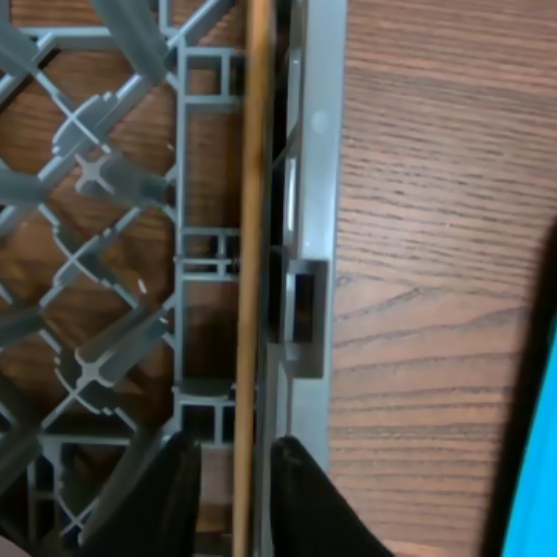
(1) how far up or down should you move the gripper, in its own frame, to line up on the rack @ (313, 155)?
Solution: Move 0.046 m up.
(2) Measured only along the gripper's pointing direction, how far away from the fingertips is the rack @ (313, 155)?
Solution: 0.048 m along the approach axis.
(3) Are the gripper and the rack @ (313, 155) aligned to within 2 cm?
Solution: no
